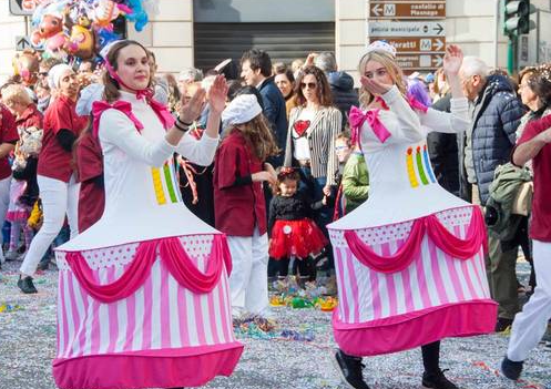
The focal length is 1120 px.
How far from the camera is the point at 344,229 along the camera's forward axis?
587 centimetres

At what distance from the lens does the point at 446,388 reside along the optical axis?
5790 mm

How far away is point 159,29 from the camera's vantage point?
64.5 ft

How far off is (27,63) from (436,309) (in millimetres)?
8863

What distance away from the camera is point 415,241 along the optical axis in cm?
569

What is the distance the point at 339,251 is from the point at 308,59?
566 cm

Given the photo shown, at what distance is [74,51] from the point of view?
1096 cm

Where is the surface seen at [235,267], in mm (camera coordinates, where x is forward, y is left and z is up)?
(7852, 280, -514)

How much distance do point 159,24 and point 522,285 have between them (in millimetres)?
11542

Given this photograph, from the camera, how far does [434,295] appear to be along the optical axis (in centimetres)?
564

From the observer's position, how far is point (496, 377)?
6284 millimetres

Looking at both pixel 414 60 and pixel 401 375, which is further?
pixel 414 60

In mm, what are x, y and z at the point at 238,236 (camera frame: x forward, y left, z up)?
(7852, 257, -296)

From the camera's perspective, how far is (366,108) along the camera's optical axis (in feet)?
20.1

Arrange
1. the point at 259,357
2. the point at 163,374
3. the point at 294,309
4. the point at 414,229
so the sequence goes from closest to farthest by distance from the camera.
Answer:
the point at 163,374
the point at 414,229
the point at 259,357
the point at 294,309

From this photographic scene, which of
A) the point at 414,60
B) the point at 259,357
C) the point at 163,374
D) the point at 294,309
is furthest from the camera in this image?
the point at 414,60

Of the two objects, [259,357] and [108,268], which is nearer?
[108,268]

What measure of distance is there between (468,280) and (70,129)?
442 cm

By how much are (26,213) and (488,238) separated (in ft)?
18.3

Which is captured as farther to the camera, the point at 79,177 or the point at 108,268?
the point at 79,177

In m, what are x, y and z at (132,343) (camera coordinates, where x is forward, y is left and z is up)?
(4.81, 0.62, -0.64)

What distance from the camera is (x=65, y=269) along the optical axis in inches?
199

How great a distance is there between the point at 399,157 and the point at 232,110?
232 centimetres
